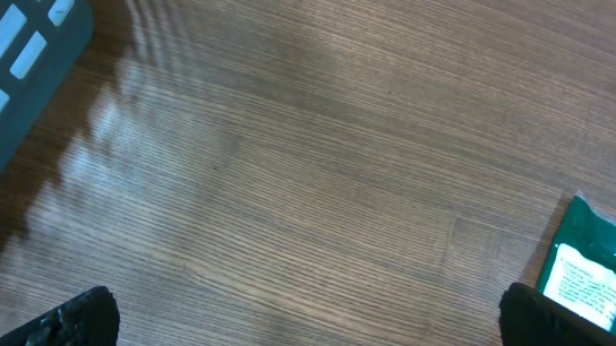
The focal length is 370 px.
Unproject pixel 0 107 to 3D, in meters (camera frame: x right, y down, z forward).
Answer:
(-0.165, -0.035, 0.197)

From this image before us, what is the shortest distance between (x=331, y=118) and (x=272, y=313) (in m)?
0.141

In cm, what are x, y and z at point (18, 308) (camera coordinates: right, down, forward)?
(-17.3, 8.1, 21.7)

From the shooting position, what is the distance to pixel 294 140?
263 millimetres

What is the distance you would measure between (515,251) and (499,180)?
0.175 ft

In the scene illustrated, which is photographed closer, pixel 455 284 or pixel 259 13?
pixel 455 284

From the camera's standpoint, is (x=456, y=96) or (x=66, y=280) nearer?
(x=66, y=280)

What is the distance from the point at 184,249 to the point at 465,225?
19.6 cm

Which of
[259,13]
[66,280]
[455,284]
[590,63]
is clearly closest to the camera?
[66,280]

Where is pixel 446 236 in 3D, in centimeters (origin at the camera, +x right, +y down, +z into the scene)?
(9.9, 4.6, 26.0)

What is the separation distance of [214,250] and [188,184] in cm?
4.7

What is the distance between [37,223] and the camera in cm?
22.9

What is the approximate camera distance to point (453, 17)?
0.305 metres

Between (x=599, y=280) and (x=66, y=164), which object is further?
(x=599, y=280)

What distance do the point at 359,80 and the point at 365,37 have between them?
38 mm

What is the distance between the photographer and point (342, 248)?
0.249 m

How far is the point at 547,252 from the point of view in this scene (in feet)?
0.876

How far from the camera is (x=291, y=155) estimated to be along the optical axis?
10.24 inches

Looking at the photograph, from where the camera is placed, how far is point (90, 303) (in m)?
0.081

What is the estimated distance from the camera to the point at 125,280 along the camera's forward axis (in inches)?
8.97

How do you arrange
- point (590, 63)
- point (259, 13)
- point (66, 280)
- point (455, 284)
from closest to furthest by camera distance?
point (66, 280), point (455, 284), point (259, 13), point (590, 63)

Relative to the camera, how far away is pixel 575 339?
2.61 inches

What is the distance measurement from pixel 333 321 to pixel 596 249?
0.683 feet
